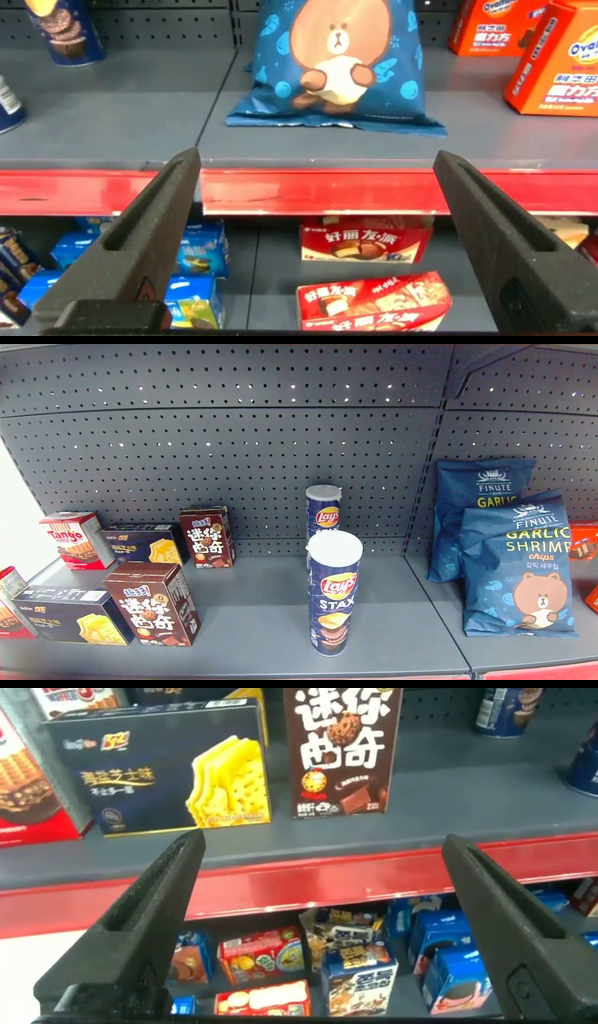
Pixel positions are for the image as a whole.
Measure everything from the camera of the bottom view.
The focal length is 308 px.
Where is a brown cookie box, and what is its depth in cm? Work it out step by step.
Location: (341, 749)
Edge pixels: (289, 753), (394, 753)
Span in pixels = 394 - 289 = 105 px
Real span ~ 8.8 cm
Depth = focal length * real span / span in pixels = 308 * 8.8 / 105 = 25.8 cm
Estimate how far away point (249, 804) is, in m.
0.276
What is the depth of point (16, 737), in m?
0.231
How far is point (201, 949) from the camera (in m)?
0.574
